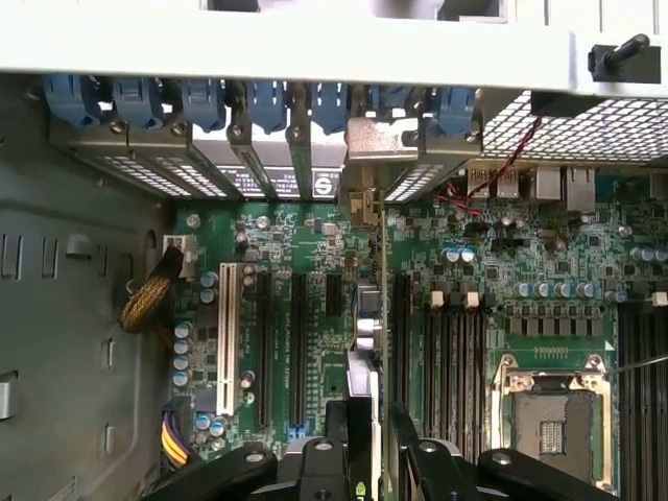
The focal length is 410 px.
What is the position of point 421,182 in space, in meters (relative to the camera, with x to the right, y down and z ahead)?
(0.041, -0.034, 0.190)

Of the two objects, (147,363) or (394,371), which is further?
(394,371)

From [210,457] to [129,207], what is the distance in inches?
5.97

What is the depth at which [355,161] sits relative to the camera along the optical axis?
0.485ft

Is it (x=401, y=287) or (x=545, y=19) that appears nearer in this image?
(x=401, y=287)

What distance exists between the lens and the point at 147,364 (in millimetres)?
223

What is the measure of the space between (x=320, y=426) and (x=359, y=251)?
108 mm

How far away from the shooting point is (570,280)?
25.7cm

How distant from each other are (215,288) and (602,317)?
241 millimetres

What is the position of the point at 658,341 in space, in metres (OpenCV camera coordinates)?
(0.204, 0.054, 0.255)

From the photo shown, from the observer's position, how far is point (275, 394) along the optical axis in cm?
24.5

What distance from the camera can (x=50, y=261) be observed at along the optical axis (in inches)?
5.64

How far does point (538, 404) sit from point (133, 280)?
0.243 meters

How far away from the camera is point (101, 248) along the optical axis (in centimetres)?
17.7

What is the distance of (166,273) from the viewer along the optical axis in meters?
0.185

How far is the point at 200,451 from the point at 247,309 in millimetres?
88

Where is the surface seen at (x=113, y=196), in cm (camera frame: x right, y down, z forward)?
(-10.0, -2.7, 18.5)

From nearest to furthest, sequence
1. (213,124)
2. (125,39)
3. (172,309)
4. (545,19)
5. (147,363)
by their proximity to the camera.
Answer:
1. (125,39)
2. (213,124)
3. (147,363)
4. (172,309)
5. (545,19)

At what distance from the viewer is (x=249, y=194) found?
234 millimetres

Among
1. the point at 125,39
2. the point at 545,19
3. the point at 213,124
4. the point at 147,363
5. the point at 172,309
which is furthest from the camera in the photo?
the point at 545,19

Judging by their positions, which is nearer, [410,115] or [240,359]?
[410,115]

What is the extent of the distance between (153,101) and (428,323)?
0.189 metres

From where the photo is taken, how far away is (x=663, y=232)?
26.2 cm
